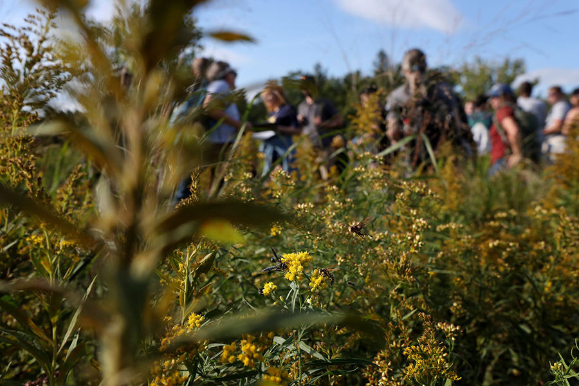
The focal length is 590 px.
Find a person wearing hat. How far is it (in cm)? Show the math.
Location: (425, 111)
Edges: (404, 55), (466, 156)
Apparent span = √((466 − 404)² + (156 − 55)²) = 119 px
Actual span ≈ 97.9 cm
Distance from the camera = focal length × actual span / apparent span = 590 × 97.9 / 119 = 485.4 cm
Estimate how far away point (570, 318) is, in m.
3.073
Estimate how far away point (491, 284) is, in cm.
309.5
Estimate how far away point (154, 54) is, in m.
1.933
